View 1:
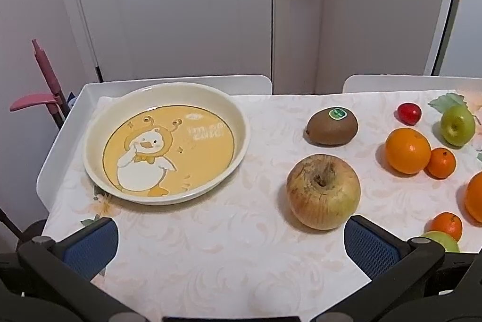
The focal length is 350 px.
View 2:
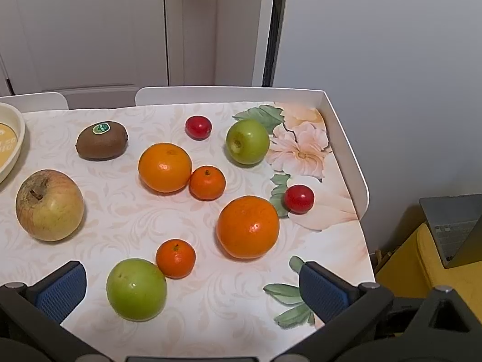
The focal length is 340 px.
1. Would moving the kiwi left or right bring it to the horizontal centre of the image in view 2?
right
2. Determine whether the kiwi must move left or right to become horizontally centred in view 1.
left
